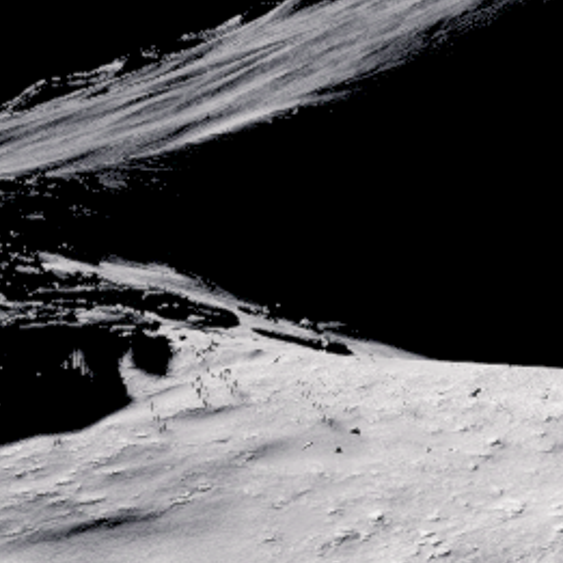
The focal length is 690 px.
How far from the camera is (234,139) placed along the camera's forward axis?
57.0 m

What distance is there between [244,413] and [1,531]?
7.43 feet

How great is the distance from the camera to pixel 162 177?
45140 mm

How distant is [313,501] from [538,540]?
151 centimetres

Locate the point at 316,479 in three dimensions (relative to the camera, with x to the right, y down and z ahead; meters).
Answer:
(0.26, 1.39, 4.75)

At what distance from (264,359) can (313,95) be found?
6655 centimetres

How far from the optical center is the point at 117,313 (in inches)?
417

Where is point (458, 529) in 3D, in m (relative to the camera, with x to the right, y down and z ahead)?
(1.02, 1.43, 3.80)

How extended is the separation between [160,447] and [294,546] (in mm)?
1990

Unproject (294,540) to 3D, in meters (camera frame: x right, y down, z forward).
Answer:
(0.09, 1.52, 3.99)

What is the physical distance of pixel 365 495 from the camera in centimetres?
445

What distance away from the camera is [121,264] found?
27421mm

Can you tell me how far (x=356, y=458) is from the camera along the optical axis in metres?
5.04

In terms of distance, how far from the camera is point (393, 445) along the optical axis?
520cm

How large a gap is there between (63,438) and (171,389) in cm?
138

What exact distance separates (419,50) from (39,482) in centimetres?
7742

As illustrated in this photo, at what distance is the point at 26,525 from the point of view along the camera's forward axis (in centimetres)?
456

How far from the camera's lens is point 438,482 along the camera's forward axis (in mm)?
4516
